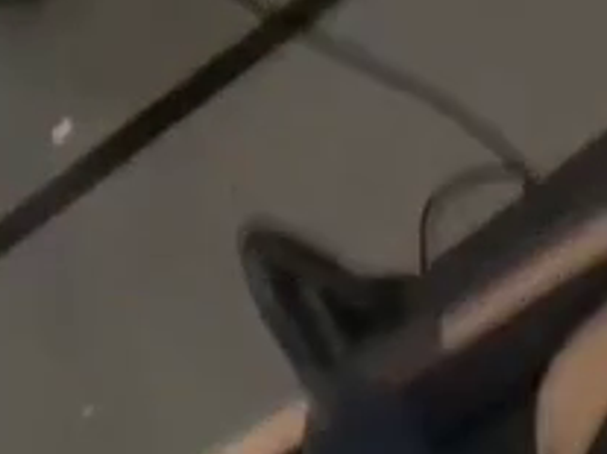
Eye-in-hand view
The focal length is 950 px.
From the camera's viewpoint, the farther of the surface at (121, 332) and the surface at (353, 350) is the surface at (121, 332).
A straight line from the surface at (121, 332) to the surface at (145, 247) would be 0.14m long.
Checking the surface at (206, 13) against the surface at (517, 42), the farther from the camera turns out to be the surface at (206, 13).
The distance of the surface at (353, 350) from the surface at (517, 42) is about 1.18m.
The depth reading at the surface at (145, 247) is 1.64m.
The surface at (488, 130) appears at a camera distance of 1.36m.
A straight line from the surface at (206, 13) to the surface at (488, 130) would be 0.62m long.
